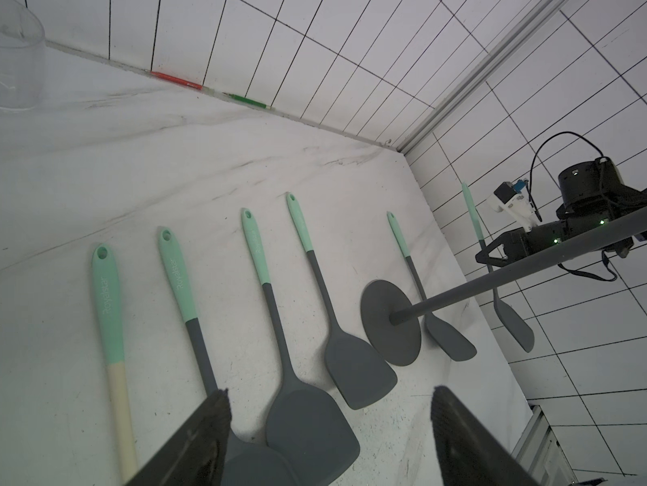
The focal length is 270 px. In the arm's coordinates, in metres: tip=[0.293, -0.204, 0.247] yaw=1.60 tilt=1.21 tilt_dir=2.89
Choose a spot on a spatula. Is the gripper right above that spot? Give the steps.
Spatula: pixel (311, 434)
Where the gripper would land: (177, 438)
Error right in the image ≈ 0.129 m
Error up in the image ≈ 0.006 m
Image right, in the arm's axes = (cos(yaw), sin(yaw)) = (cos(1.60), sin(1.60)) = (-0.029, 1.000)
Image up, in the arm's axes = (-sin(yaw), cos(yaw)) = (-1.000, -0.029)
Move = error right · image right + error up · image up = 0.129 · (-0.029, 1.000) + 0.006 · (-1.000, -0.029) = (-0.010, 0.129) m
New position = tip + move = (0.293, -0.204) + (-0.010, 0.129) = (0.283, -0.075) m
Distance to move = √((-0.010)² + 0.129²) = 0.129 m
Lined up (within 0.02 m)? 0.129 ≥ 0.02, so no
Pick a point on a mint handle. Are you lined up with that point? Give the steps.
Mint handle: pixel (103, 262)
Where the gripper would land: (177, 438)
Error right in the image ≈ -0.109 m
Error up in the image ≈ 0.129 m
Image right, in the arm's axes = (cos(yaw), sin(yaw)) = (cos(1.60), sin(1.60)) = (-0.029, 1.000)
Image up, in the arm's axes = (-sin(yaw), cos(yaw)) = (-1.000, -0.029)
Move = error right · image right + error up · image up = -0.109 · (-0.029, 1.000) + 0.129 · (-1.000, -0.029) = (-0.126, -0.113) m
New position = tip + move = (0.293, -0.204) + (-0.126, -0.113) = (0.167, -0.317) m
Distance to move = √((-0.126)² + (-0.113)²) = 0.169 m
Lined up (within 0.02 m)? 0.169 ≥ 0.02, so no
